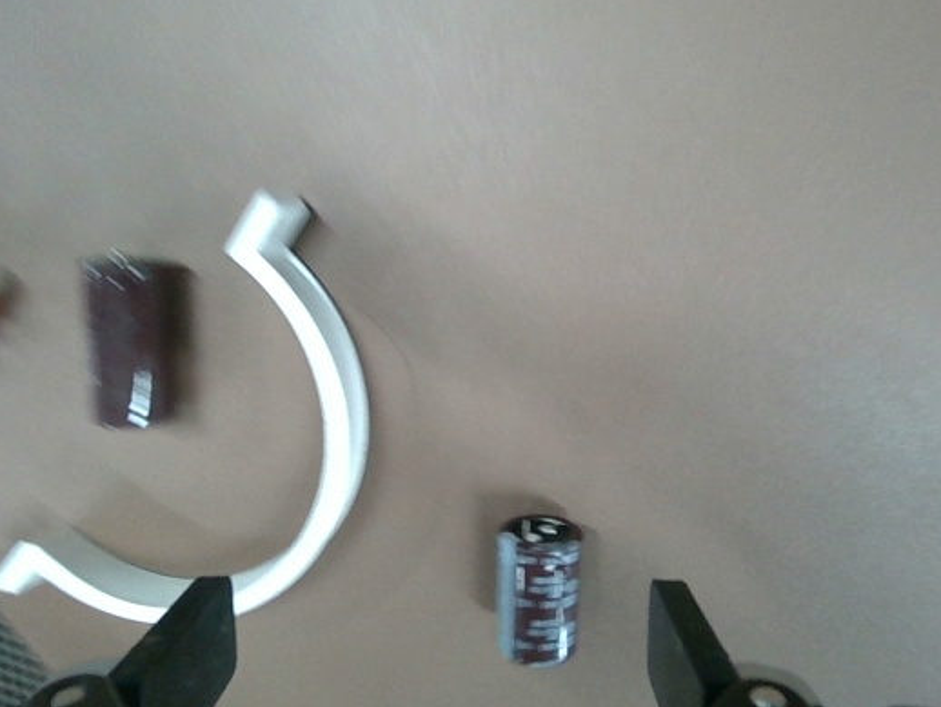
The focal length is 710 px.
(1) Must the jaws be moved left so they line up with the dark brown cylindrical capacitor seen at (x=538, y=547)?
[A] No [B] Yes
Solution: A
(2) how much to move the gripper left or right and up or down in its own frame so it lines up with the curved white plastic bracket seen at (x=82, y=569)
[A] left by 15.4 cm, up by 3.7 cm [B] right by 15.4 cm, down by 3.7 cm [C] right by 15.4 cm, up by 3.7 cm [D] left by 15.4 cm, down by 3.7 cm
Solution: D
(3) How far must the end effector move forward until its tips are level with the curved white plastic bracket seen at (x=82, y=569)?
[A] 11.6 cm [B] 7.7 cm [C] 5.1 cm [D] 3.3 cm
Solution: A
